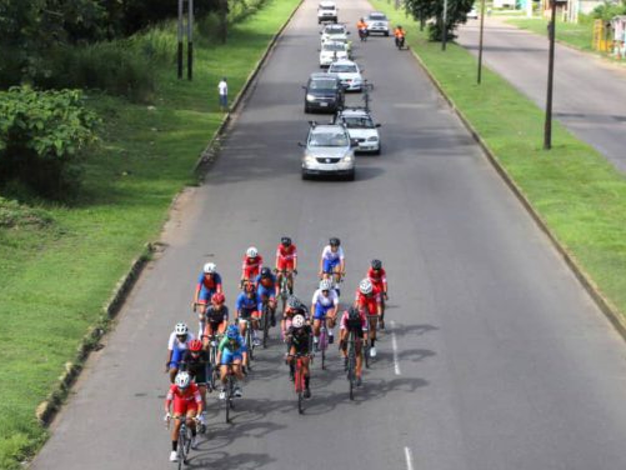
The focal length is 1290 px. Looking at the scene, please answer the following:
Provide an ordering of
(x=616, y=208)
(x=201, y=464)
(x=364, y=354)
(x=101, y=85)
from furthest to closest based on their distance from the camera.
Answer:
(x=101, y=85) → (x=616, y=208) → (x=364, y=354) → (x=201, y=464)

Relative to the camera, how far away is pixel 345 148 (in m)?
39.6

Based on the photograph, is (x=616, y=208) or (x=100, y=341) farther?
(x=616, y=208)

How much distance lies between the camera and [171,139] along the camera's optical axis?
148ft

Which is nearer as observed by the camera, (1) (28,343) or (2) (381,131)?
(1) (28,343)

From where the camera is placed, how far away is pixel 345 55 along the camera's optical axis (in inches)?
2861

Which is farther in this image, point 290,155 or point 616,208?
point 290,155

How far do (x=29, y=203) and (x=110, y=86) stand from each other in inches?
842

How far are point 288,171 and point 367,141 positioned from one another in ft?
14.7

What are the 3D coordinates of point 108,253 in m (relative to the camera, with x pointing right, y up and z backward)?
(-4.43, -0.39, -27.91)

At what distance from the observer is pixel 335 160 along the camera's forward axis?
38651mm

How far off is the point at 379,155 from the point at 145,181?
9.98 m

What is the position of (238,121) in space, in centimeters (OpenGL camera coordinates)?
(-303, 458, -5217)

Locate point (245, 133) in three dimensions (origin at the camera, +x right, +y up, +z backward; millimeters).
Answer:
(-2568, 3877, -49064)

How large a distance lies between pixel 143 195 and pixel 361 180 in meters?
7.31

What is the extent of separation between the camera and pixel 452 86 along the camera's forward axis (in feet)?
207

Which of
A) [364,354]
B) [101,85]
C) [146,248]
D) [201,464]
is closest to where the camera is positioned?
[201,464]

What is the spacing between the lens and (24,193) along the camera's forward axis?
3294 cm

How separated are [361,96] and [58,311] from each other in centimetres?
4012

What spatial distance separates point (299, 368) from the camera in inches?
727

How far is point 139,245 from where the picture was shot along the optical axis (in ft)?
95.2

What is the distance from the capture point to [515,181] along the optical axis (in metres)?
37.6

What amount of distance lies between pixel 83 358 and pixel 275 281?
3.49 meters
